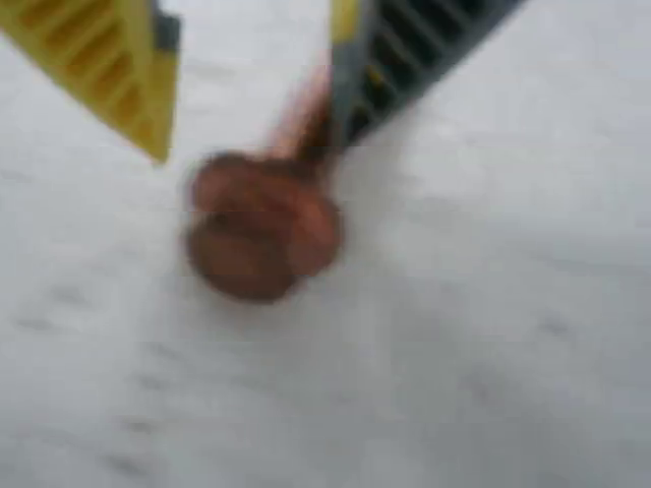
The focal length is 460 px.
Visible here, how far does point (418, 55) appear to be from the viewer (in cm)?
7.6

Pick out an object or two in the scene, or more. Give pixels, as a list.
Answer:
- white mat (488, 336)
